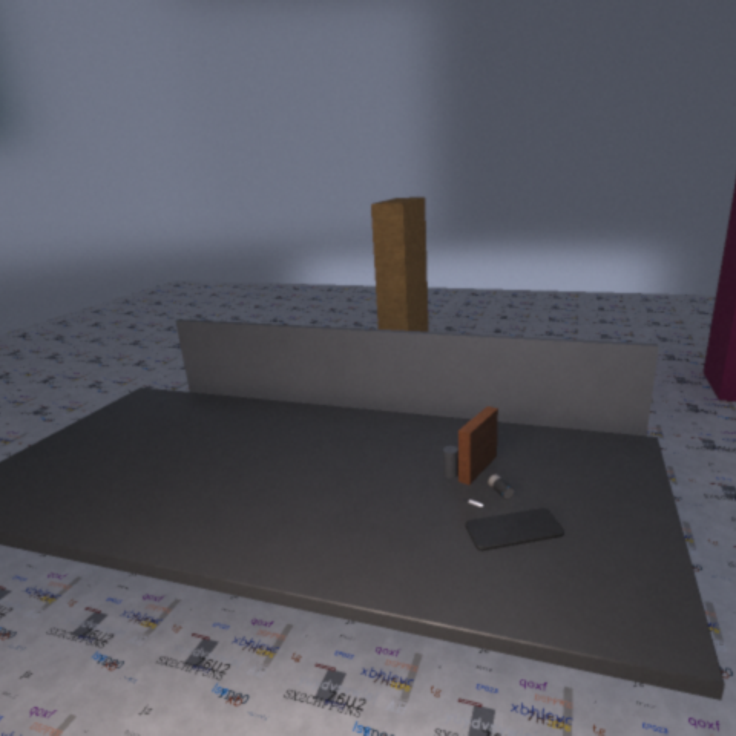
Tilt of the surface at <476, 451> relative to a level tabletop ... 90 deg
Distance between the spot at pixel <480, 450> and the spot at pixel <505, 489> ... 105 millimeters
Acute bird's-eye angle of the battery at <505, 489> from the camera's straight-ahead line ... 20 deg
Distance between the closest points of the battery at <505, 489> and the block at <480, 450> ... 36 millimeters
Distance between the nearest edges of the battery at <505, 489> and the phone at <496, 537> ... 47 millimeters
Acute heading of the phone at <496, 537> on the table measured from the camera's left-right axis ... 8 deg
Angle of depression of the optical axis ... 21 deg
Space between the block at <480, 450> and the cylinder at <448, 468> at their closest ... 11 millimeters
